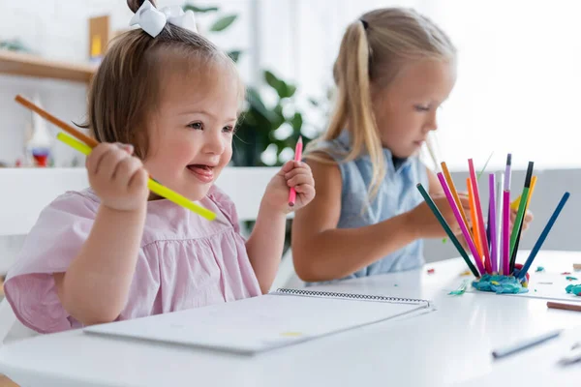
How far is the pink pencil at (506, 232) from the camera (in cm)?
82.5
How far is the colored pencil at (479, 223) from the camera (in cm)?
84.2
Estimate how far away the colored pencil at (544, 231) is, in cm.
80.6
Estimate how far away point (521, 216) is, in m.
0.819
